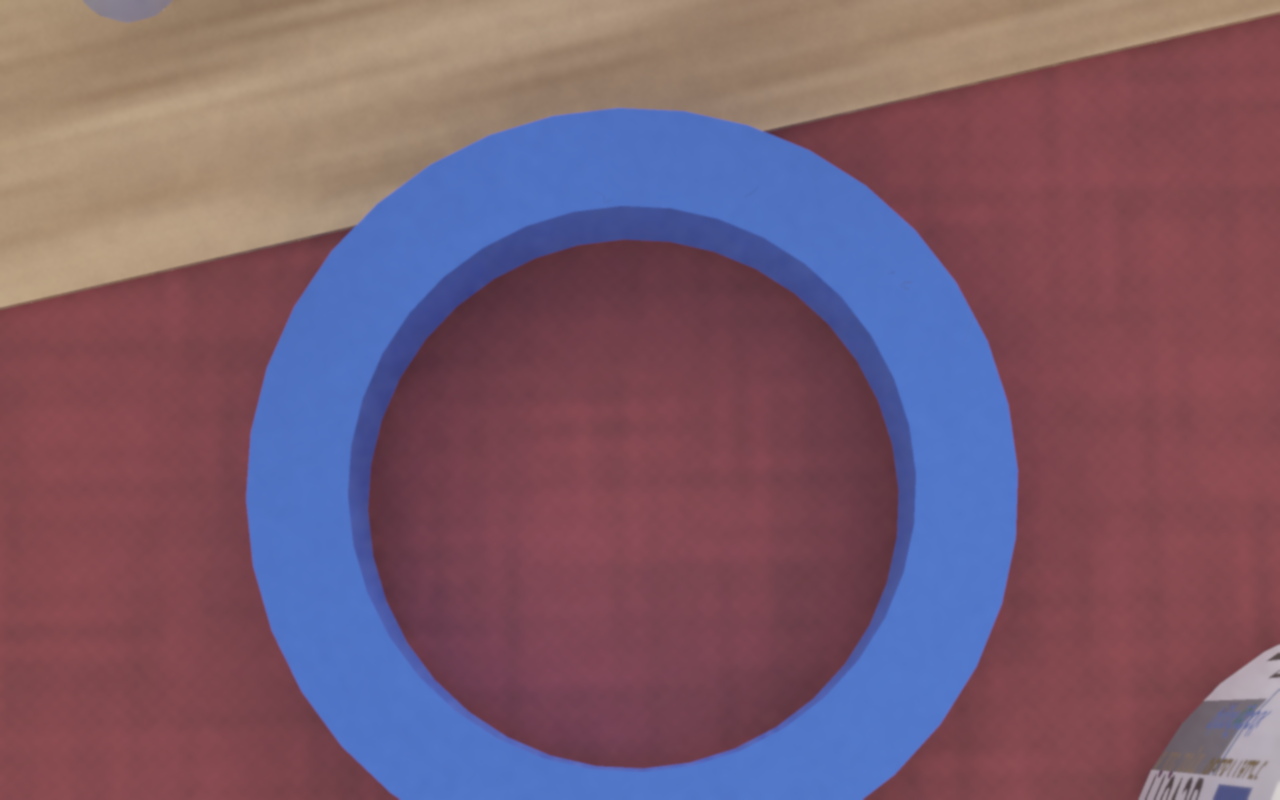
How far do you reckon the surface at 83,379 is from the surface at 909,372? 12.0 centimetres.
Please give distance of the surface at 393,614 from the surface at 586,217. 6.4 centimetres.
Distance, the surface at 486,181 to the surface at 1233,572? 12.0 centimetres.
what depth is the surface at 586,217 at 34.7 centimetres.
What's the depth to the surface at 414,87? 36.9 centimetres.
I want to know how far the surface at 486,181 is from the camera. 34.3 centimetres.
